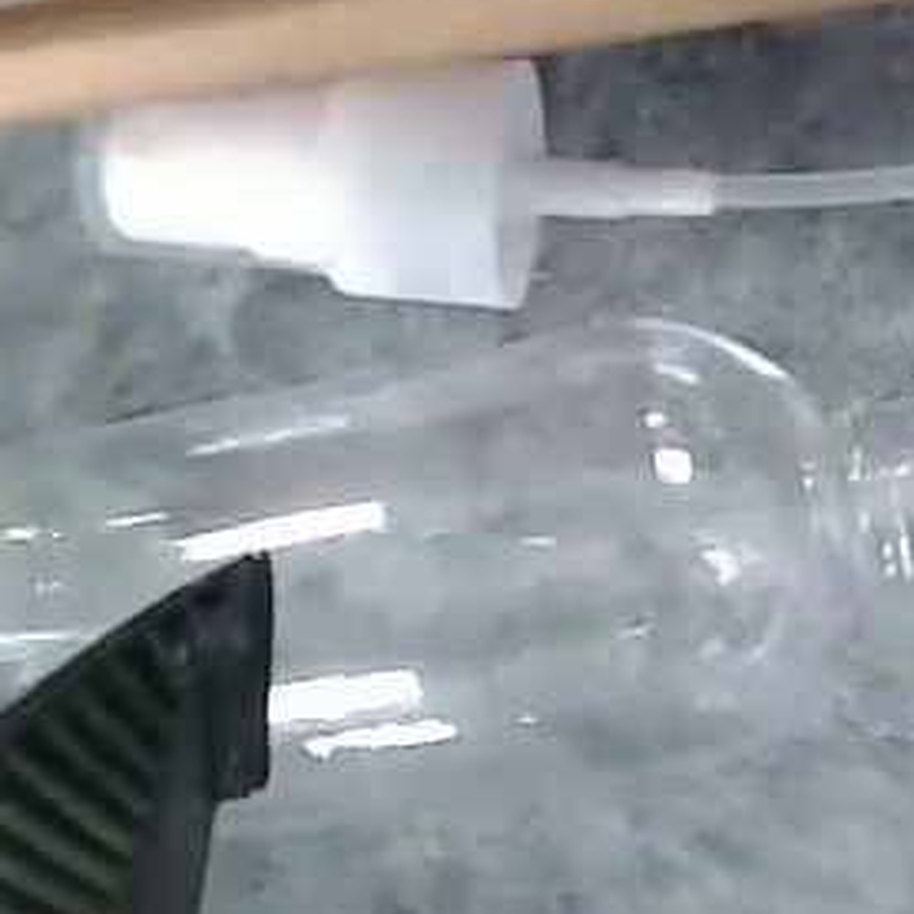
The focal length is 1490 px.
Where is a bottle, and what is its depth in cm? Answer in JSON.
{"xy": [548, 554], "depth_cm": 16.4}
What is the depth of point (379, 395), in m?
0.163
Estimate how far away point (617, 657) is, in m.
0.165
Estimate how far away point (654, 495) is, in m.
0.160
